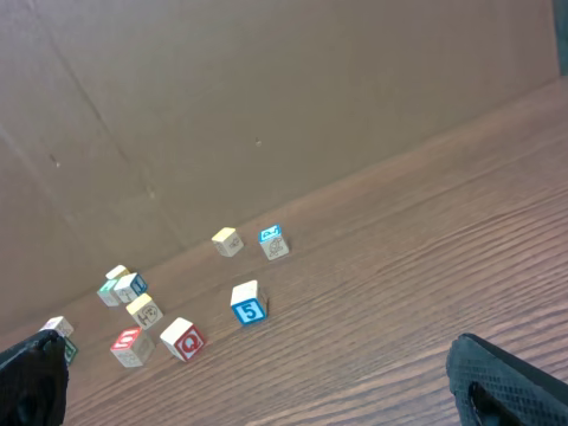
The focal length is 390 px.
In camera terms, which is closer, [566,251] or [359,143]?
[566,251]

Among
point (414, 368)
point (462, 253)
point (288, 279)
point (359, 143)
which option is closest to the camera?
point (414, 368)

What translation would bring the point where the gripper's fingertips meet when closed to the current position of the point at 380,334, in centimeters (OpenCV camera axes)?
(8.5, 6.7, 23.0)

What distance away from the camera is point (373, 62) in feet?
1.842

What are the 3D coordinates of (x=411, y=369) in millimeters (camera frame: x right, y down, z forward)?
(93, 115, 285)

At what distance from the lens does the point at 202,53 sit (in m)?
0.533

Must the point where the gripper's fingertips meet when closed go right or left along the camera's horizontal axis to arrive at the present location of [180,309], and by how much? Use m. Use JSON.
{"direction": "left", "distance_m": 0.130}

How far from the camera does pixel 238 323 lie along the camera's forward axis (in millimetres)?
418

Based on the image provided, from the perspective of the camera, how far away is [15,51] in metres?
0.505

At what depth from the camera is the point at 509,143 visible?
49.5 centimetres

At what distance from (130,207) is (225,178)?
0.538 feet

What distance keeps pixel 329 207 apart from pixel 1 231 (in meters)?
0.538

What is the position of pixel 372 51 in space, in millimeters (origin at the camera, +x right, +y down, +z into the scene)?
(126, -233, 556)

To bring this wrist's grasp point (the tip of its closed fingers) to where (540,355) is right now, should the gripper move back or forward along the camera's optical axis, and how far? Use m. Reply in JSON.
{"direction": "forward", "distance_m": 0.160}

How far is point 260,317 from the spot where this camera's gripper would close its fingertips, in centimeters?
32.2

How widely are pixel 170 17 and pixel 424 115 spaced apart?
0.398 metres

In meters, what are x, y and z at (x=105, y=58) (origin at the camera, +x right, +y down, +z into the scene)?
(-0.249, -0.216, 0.521)

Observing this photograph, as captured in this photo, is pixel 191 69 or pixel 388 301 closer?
pixel 388 301

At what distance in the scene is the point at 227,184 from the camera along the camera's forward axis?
618mm

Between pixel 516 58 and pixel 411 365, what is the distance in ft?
1.681

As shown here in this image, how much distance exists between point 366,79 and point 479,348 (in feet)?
1.777

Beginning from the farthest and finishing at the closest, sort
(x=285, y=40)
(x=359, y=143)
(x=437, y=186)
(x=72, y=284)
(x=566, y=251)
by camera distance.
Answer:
(x=72, y=284), (x=359, y=143), (x=285, y=40), (x=437, y=186), (x=566, y=251)

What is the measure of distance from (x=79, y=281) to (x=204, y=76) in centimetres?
42.0

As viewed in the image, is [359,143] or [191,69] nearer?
[191,69]

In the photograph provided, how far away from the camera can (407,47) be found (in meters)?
0.558

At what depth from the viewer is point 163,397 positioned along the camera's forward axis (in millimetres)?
370

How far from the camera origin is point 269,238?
1.614 ft
